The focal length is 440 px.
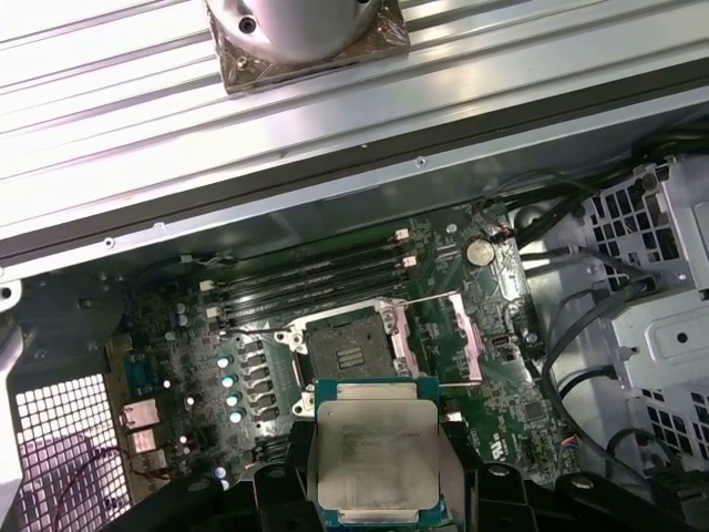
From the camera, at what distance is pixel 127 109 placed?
0.36 metres

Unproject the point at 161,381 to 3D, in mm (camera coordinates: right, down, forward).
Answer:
(-143, 83, 327)

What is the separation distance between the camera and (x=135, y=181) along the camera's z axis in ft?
1.16

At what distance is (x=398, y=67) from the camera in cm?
36.3

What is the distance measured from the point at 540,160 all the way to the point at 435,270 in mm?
114

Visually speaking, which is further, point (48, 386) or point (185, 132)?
point (185, 132)

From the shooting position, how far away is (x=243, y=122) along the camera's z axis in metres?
0.36

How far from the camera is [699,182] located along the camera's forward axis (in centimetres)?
25.2

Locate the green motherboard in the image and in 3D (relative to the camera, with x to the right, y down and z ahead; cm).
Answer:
[201, 367], at (-11.3, 7.2, 32.9)

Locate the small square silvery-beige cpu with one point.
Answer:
(373,454)

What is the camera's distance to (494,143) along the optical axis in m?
0.19

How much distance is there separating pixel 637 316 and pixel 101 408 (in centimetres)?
33.3

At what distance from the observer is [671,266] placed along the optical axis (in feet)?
0.86

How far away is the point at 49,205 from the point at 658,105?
1.341 feet

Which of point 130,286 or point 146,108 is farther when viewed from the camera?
point 146,108

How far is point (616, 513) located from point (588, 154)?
24.6 cm

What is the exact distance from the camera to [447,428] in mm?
149

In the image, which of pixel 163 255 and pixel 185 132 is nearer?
pixel 163 255

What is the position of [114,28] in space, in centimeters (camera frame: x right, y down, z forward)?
(-19.9, -20.3, 36.4)
